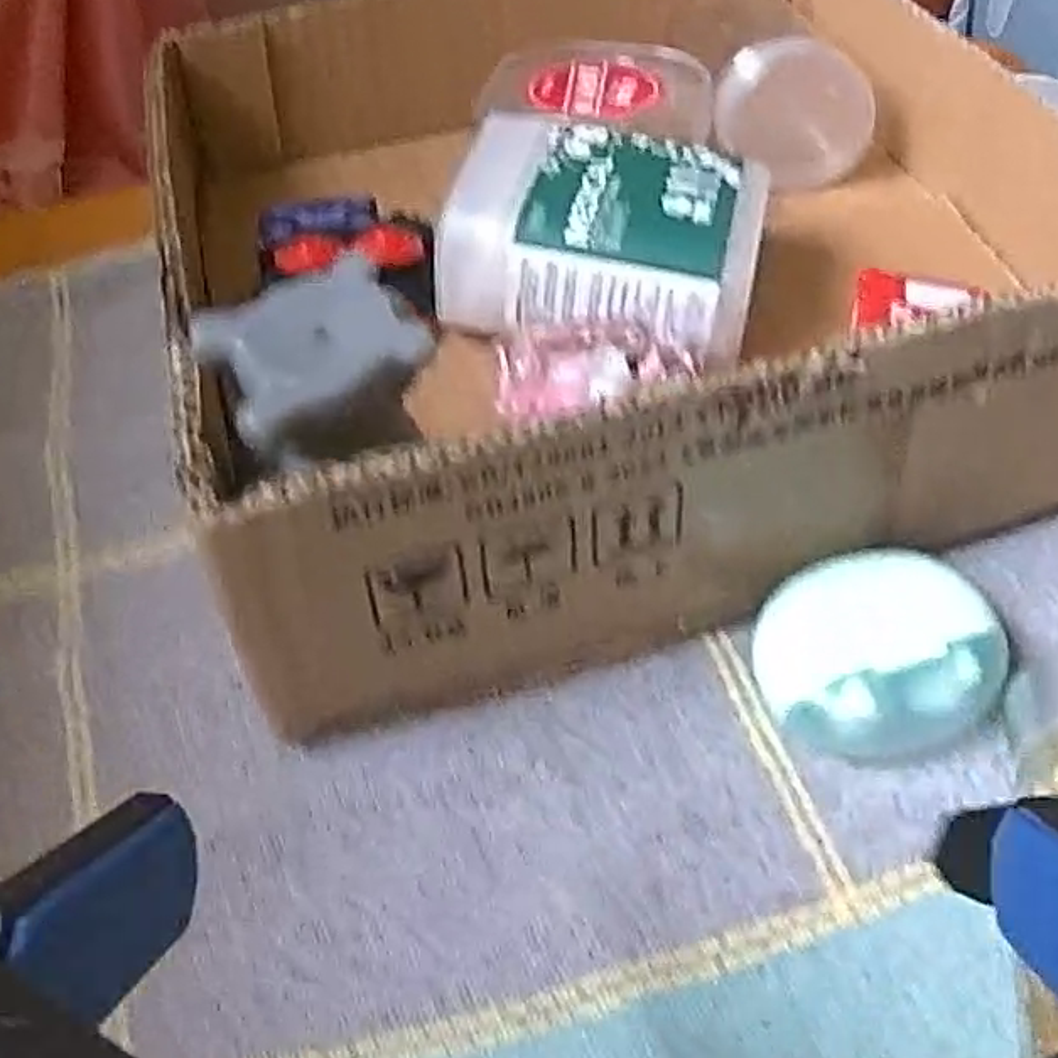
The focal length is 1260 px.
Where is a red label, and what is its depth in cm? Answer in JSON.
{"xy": [623, 90], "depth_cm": 39.1}
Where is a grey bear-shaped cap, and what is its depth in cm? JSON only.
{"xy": [323, 356], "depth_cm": 24.7}
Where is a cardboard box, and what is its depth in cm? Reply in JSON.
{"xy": [473, 561], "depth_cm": 25.8}
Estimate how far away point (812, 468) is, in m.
0.276
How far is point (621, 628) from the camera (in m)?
0.291
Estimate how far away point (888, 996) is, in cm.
23.9
